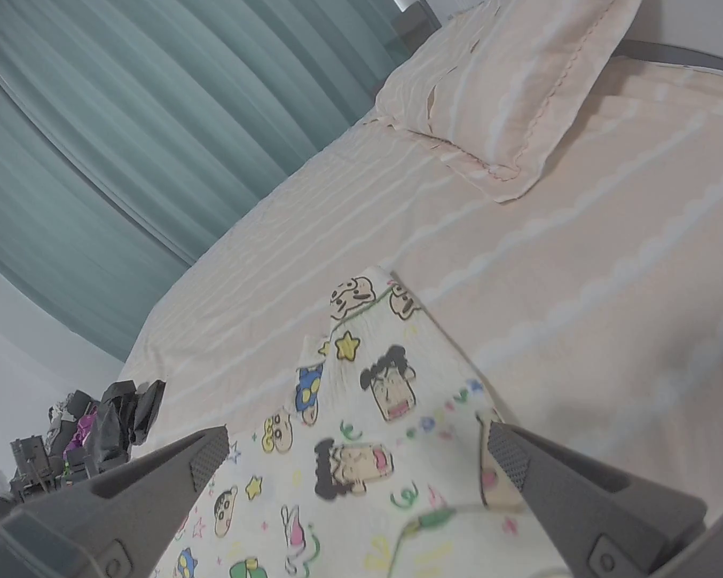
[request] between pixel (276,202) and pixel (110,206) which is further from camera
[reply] pixel (110,206)
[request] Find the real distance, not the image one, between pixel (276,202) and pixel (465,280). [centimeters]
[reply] 80.5
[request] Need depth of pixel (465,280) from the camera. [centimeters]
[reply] 22.3
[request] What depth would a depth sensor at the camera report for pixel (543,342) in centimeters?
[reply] 15.6
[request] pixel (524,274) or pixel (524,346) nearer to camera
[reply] pixel (524,346)
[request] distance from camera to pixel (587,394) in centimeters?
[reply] 12.2
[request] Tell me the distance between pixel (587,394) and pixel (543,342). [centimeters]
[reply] 4.3
